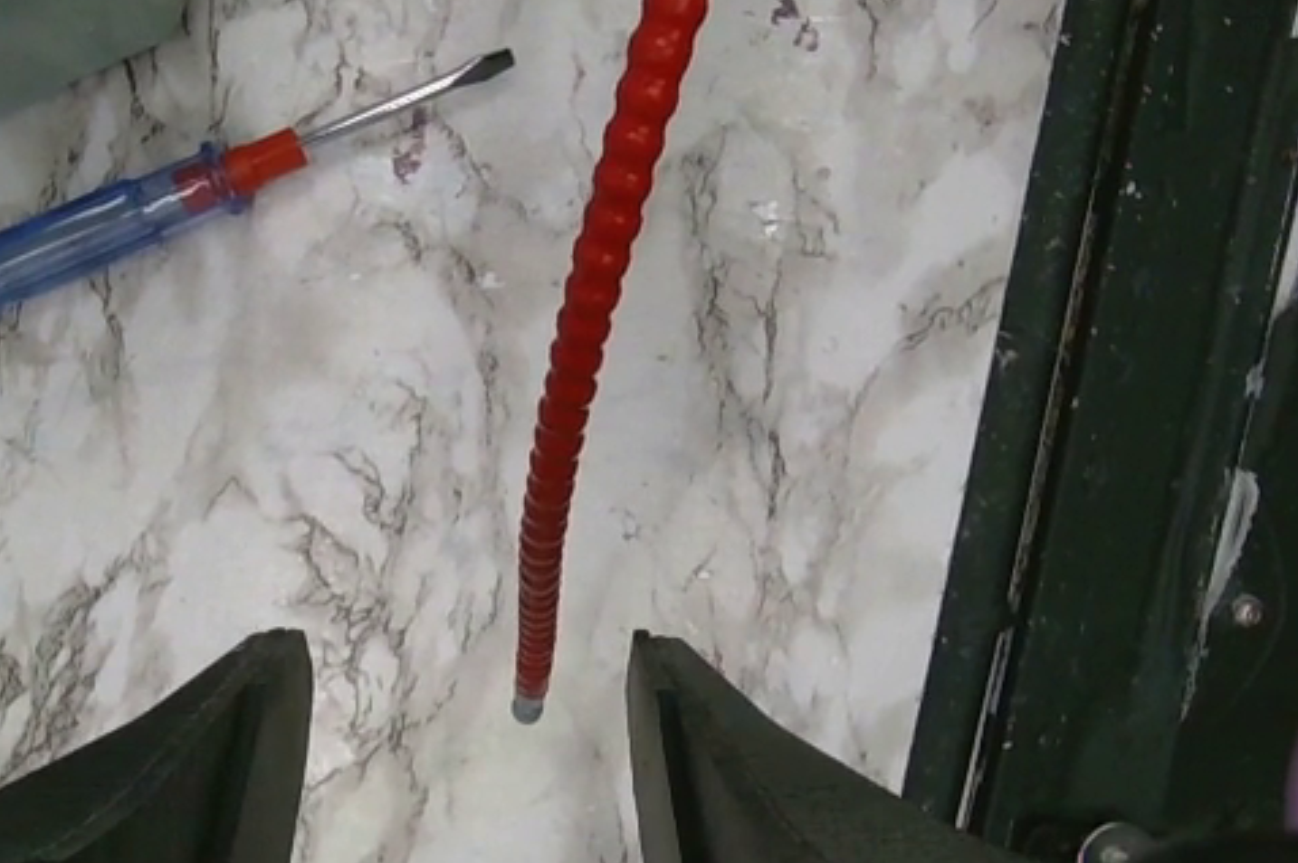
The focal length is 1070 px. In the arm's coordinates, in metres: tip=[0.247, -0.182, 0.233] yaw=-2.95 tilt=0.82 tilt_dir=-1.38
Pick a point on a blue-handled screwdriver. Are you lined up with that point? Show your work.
Blue-handled screwdriver: pixel (39, 256)
Spot straight below the gripper: (490, 548)
Error right in the picture ≈ -0.143 m
Error up in the picture ≈ 0.094 m
Picture right, in the arm's axes = (cos(yaw), sin(yaw)) = (cos(-2.95), sin(-2.95)) = (-0.982, -0.190)
Picture up, in the arm's axes = (-sin(yaw), cos(yaw)) = (0.190, -0.982)
Move = error right × picture right + error up × picture up = -0.143 × (-0.982, -0.190) + 0.094 × (0.190, -0.982) = (0.158, -0.065) m
Target = tip + move = (0.247, -0.182) + (0.158, -0.065) = (0.405, -0.247) m
Distance to move = √(0.158² + (-0.065)²) = 0.171 m
Lined up (within 0.02 m)? 0.171 ≥ 0.02, so no
